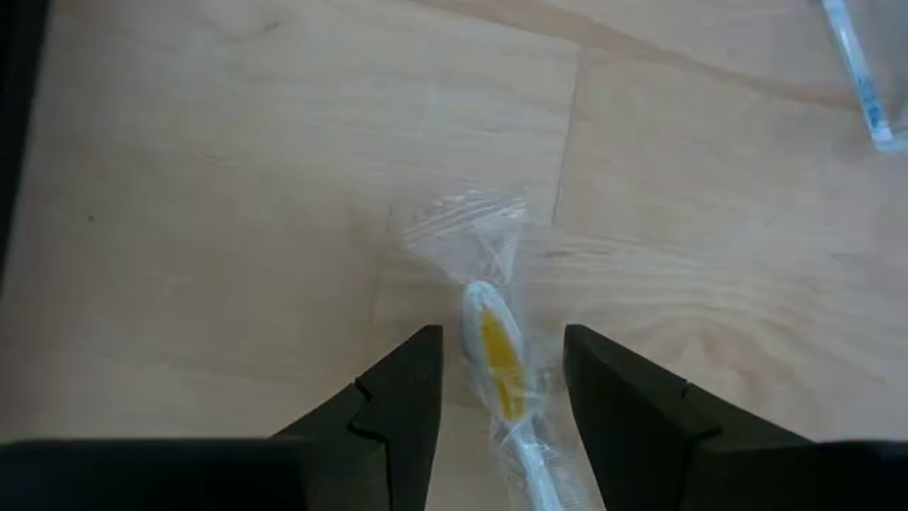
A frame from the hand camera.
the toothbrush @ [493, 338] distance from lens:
11 cm.
